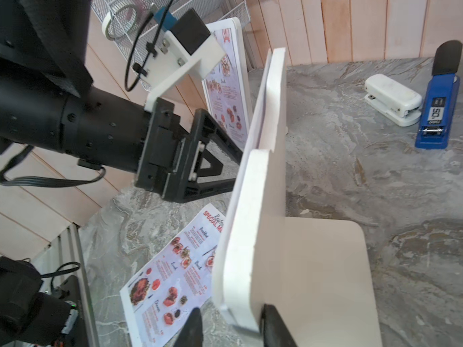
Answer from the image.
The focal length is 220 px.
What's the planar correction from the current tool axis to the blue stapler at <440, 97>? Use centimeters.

Right: 26.2 cm, up: 6.0 cm

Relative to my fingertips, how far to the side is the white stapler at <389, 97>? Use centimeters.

Right: 23.0 cm

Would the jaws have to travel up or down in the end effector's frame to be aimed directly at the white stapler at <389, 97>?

Up

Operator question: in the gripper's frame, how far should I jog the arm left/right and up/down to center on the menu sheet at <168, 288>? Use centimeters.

Left: 10.4 cm, down: 19.0 cm

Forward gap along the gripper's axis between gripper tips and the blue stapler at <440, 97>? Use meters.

0.247 m

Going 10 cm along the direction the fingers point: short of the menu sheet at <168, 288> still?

Yep

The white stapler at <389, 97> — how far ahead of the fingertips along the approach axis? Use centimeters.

30.0 cm

